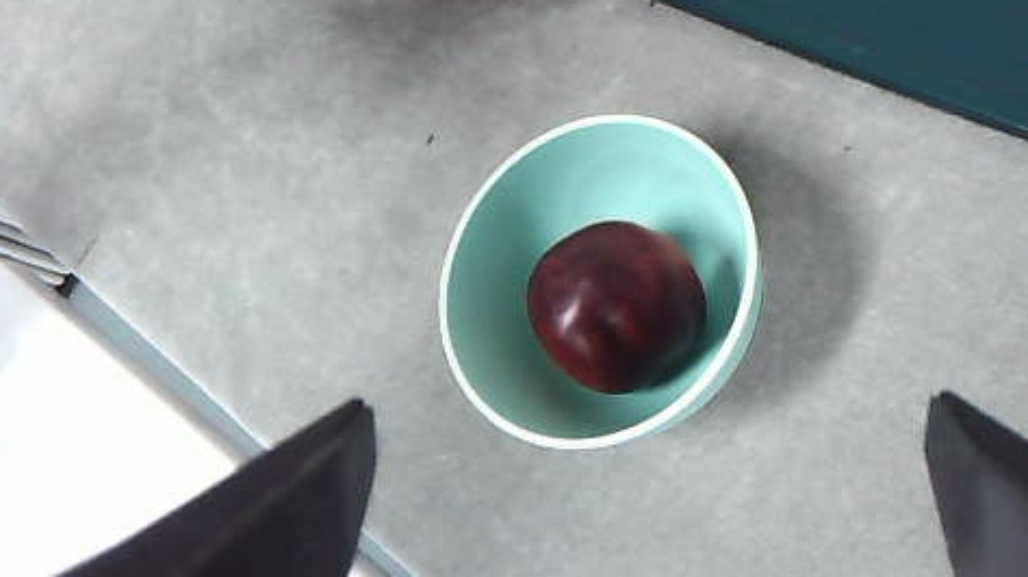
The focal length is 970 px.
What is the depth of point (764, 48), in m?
0.408
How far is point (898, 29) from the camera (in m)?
0.383
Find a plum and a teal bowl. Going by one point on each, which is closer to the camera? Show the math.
Plum: at (617, 293), depth ≈ 32.8 cm
Teal bowl: at (601, 168), depth ≈ 37.9 cm
Comparison: 32.8 < 37.9
Closer: plum
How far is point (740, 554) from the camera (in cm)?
33.8
